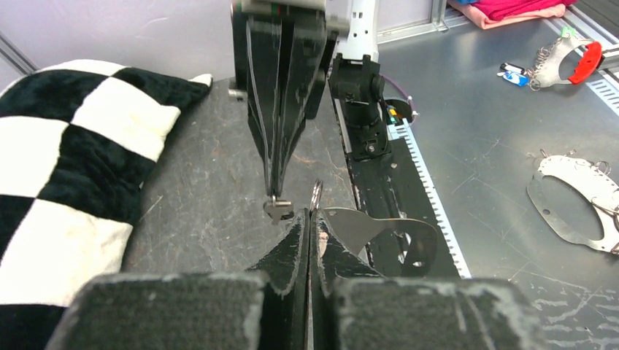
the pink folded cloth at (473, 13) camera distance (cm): 74.8
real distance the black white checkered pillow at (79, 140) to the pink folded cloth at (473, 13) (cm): 86.9
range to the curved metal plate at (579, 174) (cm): 48.0
